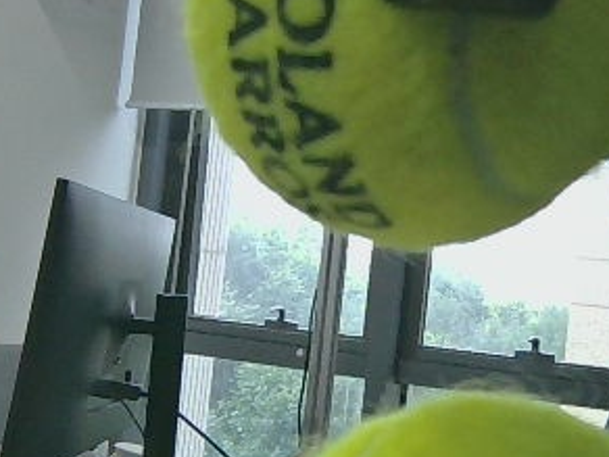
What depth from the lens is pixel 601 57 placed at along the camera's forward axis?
12.7 centimetres

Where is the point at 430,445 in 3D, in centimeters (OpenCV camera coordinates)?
(1.7, 2.9, 12.7)

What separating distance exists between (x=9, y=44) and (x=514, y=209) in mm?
2668

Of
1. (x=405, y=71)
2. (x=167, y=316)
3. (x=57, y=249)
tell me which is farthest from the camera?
(x=167, y=316)

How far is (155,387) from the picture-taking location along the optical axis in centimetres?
126.0

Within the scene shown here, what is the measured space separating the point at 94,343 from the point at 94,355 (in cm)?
1.7

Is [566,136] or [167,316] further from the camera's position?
[167,316]

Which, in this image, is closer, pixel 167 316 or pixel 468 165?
pixel 468 165

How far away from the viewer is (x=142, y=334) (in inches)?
55.33

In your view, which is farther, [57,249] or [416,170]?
[57,249]

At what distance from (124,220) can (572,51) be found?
3.824ft

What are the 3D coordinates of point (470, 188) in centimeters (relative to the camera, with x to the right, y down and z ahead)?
(2.3, -0.5, 13.2)

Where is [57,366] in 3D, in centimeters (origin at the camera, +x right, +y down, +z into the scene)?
(-27.1, 15.2, 110.1)

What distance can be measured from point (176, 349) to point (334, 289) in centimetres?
26.8

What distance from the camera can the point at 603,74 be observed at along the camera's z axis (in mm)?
129

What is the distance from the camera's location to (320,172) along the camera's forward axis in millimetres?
135

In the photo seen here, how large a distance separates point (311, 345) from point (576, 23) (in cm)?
132.6

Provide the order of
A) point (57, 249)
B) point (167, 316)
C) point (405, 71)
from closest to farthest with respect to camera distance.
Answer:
point (405, 71), point (57, 249), point (167, 316)

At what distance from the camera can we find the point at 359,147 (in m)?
0.129

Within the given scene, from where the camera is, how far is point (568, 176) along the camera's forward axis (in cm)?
13.5

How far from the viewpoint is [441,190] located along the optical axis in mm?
132

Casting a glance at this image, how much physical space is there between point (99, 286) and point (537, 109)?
1104mm

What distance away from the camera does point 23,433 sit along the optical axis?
1.040 metres
